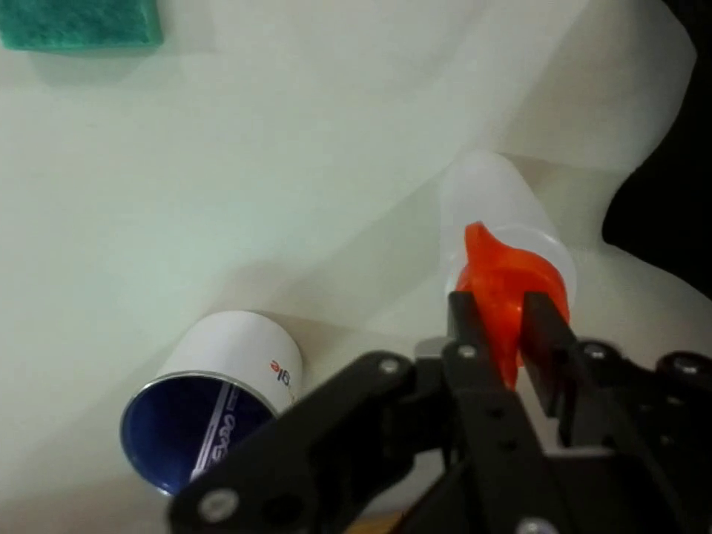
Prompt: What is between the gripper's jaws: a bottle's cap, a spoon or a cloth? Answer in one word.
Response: Cap

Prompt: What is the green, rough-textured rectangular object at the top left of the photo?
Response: It looks like a sponge or scouring pad.

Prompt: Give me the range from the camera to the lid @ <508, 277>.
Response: 17.2 centimeters

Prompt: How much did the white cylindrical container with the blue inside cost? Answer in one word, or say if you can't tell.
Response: Unknown

